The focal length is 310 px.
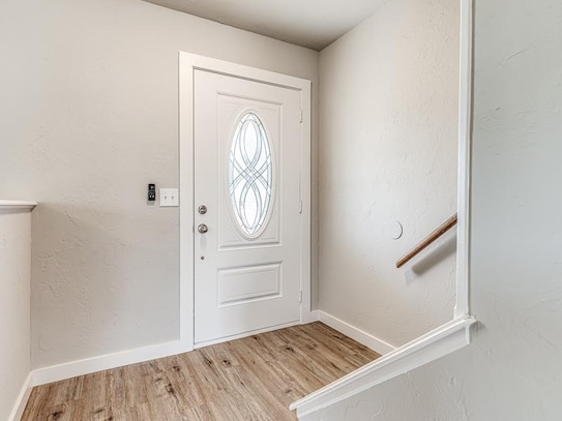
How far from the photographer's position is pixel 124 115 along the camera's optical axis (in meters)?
2.12

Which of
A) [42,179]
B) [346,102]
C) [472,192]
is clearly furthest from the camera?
[346,102]

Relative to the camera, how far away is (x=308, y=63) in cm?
278

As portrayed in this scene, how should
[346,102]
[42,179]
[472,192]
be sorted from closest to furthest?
[472,192], [42,179], [346,102]

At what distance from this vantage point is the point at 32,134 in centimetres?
191

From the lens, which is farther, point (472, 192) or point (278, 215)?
point (278, 215)

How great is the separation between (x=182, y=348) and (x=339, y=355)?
114 centimetres

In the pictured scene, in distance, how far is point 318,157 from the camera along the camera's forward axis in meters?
2.85

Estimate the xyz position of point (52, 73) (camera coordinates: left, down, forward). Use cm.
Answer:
(138, -82, 195)

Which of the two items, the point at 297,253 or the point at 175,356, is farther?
the point at 297,253

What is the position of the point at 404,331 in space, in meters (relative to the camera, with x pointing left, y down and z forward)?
(-0.83, 0.82, 2.07)

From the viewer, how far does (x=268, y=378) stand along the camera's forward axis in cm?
196

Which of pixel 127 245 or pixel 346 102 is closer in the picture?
pixel 127 245

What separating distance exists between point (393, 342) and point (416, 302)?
15.0 inches

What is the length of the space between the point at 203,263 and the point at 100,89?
1347mm

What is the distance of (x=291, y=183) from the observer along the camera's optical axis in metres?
2.70

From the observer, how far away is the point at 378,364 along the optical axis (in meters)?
0.76

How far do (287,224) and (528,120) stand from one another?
88.6 inches

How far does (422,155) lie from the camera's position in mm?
1936

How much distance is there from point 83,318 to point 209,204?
3.57 ft

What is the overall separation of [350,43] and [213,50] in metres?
1.07

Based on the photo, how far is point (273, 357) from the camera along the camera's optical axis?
87.2 inches

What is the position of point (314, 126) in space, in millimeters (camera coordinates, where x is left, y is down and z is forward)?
(-303, -755, 2818)
